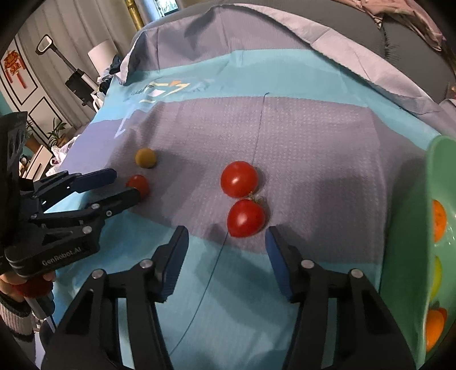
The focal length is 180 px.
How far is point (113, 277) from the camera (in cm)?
6.3
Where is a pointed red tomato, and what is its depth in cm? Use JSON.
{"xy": [246, 218], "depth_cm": 12.3}
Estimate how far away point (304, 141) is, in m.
0.15
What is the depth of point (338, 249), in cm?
9.4
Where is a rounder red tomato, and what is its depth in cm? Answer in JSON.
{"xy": [240, 179], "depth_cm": 13.8}
